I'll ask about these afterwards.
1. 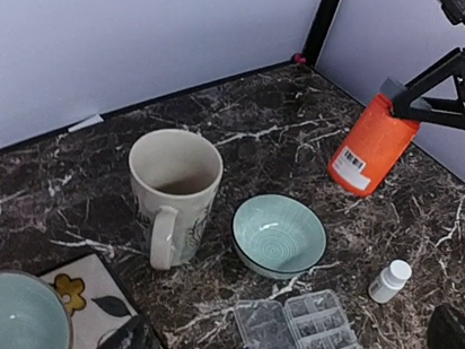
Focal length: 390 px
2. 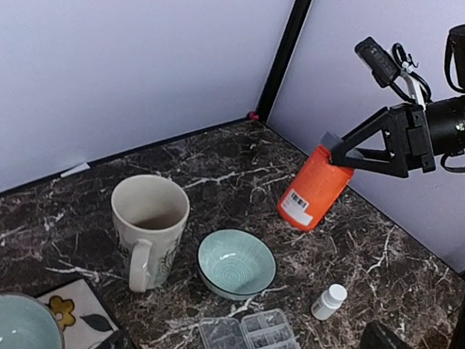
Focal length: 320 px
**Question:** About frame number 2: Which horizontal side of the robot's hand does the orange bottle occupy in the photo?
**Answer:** right

